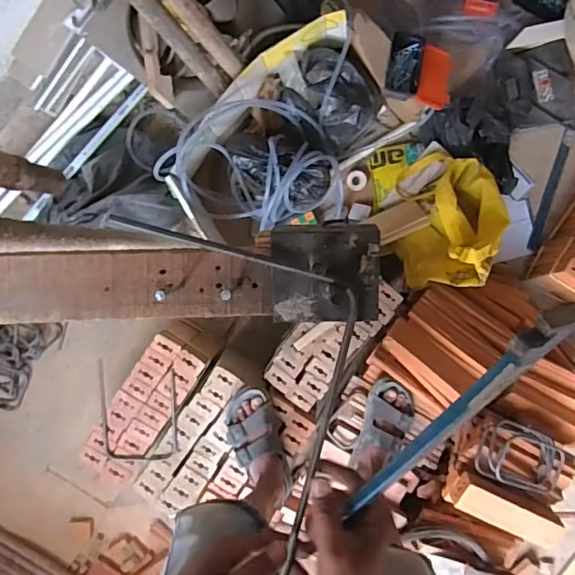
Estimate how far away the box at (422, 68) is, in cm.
121.1
